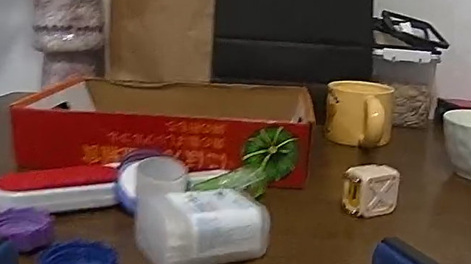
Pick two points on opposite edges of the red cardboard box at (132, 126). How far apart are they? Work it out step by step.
Real span ≈ 32.5 cm
Edges: (11, 119), (310, 138)
Span in pixels = √((310 - 11)² + (138 - 119)²) = 300 px
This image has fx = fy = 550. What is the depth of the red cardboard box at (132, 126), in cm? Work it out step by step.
Depth = focal length · real span / span in pixels = 550 · 32.5 / 300 = 59.6 cm
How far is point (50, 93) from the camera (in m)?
0.684
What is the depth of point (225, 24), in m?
0.868
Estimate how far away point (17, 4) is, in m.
1.076
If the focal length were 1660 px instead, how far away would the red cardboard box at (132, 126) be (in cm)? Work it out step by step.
Depth = focal length · real span / span in pixels = 1660 · 32.5 / 300 = 179.8 cm
